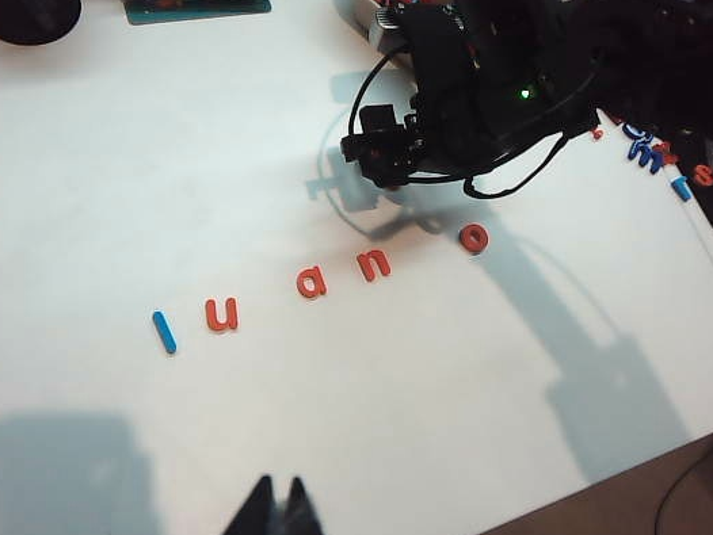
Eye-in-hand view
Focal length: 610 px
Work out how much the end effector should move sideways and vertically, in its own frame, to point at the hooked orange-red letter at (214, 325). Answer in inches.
Left: 3.3 inches, down: 7.3 inches
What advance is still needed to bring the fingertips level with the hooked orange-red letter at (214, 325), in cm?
30.2 centimeters
